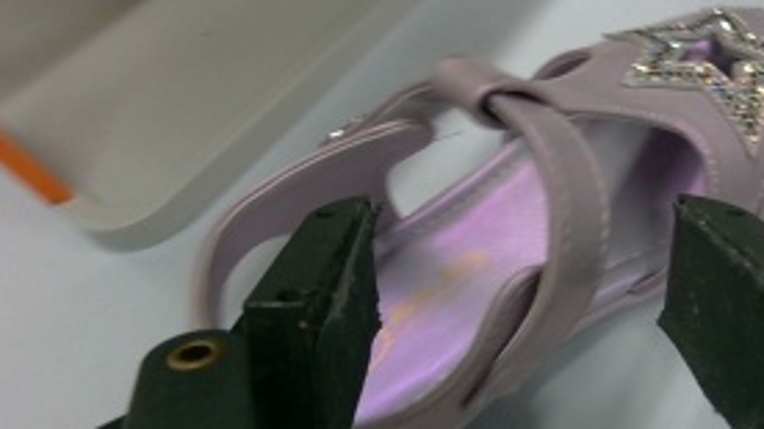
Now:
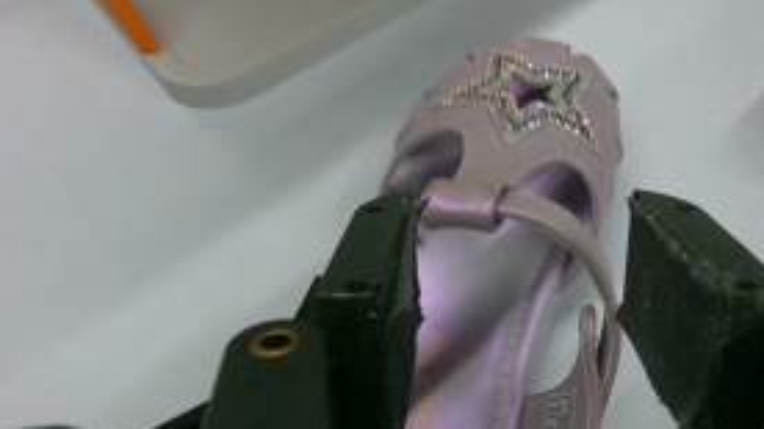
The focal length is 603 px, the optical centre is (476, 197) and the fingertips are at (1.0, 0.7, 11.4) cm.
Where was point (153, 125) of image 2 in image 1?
[76, 280]
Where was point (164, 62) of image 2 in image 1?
[80, 208]
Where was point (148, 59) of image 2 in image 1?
[60, 209]
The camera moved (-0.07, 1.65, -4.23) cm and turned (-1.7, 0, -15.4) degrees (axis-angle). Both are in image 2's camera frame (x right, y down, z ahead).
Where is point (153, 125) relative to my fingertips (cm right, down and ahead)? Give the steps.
Same point in image 1: (76, 280)
Lens distortion: small
Without the rotation = (76, 280) rotated by (1.7, 0, 15.4) degrees = (71, 153)
Disparity in x = 71 - 153 = -82 px
Pixels from centre = 71 - 476 = -405 px
Depth = (focal length * move right - pixels from centre * move ahead) / disparity = (603 * (-0.07) - (-405) * (-4.23)) / (-82) = (-42.21 - 1713.15) / (-82) = -1755.36 / (-82) = 21.4 cm
Right of the camera = (x - centre x) * depth / focal length = (153 - 476) * 21.4 / 603 = -11.5 cm
Down from the camera = (y - centre y) * depth / focal length = (125 - 197) * 21.4 / 603 = -2.6 cm
Offset = (right, down, depth) - fingertips = (-11.5, -2.6, 21.4) - (1.0, 0.7, 11.4) = (-12.5, -3.3, 10.0) cm
Between the fingers? no
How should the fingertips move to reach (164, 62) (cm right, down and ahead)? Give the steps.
Same point in image 1: (80, 208)
Lens distortion: small
Without the rotation = (80, 208) rotated by (1.7, 0, 15.4) degrees = (93, 84)
Disparity in x = 93 - 164 = -71 px
Pixels from centre = 93 - 476 = -383 px
Depth = (focal length * move right - pixels from centre * move ahead) / disparity = (603 * (-0.07) - (-383) * (-4.23)) / (-71) = (-42.21 - 1620.09) / (-71) = -1662.3 / (-71) = 23.4 cm
Right of the camera = (x - centre x) * depth / focal length = (164 - 476) * 23.4 / 603 = -12.1 cm
Down from the camera = (y - centre y) * depth / focal length = (62 - 197) * 23.4 / 603 = -5.2 cm
Offset = (right, down, depth) - fingertips = (-12.1, -5.2, 23.4) - (1.0, 0.7, 11.4) = (-13.1, -5.9, 12.0) cm
Between the fingers? no
